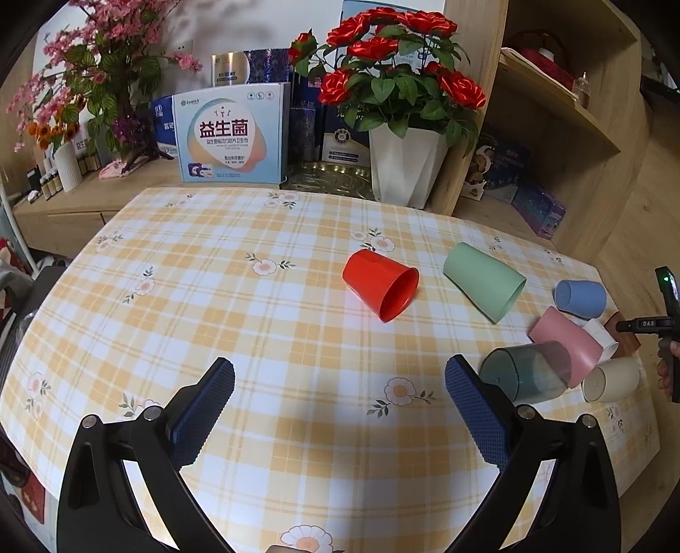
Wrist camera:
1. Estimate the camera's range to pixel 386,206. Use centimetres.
48.2 cm
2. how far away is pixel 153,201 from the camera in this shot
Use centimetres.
42.6 cm
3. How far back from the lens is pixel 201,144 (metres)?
0.487 m
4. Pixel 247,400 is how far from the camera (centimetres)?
20.6 cm
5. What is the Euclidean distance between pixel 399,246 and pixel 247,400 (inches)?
11.9 in
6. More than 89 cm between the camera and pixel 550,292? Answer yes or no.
no
